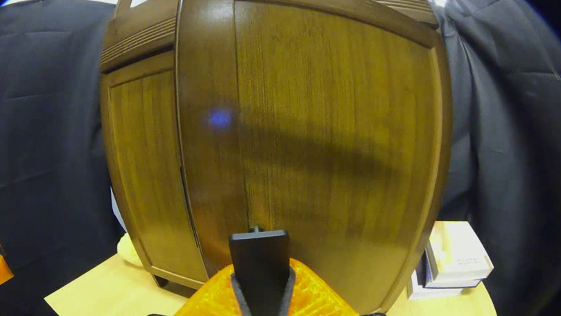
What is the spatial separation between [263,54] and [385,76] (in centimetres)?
6.9

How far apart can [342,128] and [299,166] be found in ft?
0.112

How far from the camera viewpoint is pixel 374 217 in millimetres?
132

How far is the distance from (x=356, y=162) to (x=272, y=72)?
73 millimetres

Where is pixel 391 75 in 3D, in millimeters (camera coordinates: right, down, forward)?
(64, -54, 108)

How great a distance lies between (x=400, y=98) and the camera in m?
0.112

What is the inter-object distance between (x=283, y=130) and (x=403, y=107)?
2.88 inches

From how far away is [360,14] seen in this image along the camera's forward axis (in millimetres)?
101

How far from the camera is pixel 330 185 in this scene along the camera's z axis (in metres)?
0.126

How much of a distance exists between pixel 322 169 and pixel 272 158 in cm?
2.9

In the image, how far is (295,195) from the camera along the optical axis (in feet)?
0.426

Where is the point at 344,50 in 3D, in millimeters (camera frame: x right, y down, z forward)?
(36, -67, 106)

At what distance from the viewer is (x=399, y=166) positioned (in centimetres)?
12.2

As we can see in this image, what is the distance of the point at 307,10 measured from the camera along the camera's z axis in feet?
0.334

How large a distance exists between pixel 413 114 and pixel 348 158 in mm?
52

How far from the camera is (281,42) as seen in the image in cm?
10.7

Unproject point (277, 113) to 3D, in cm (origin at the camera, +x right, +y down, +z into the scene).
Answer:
(-0.2, -2.7, 11.8)

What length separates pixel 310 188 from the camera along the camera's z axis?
12.8cm
